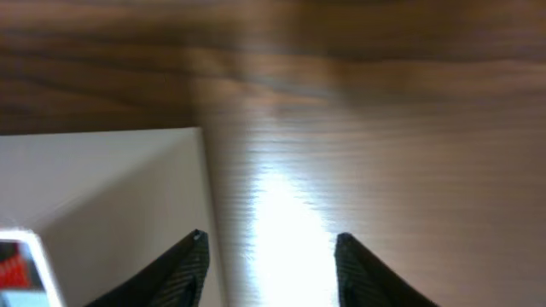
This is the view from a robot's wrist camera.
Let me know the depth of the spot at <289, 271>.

6.9 inches

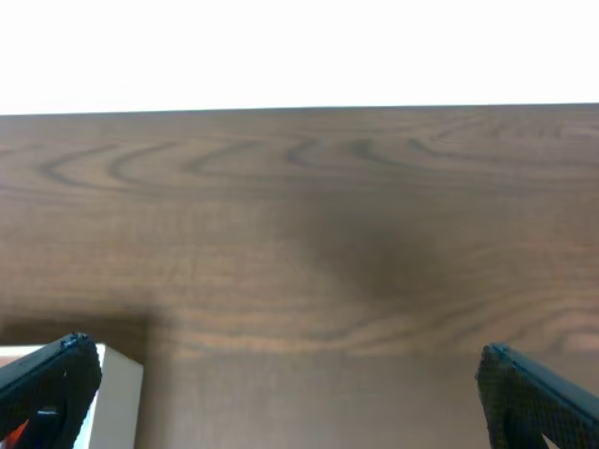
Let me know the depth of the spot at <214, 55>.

19.9 inches

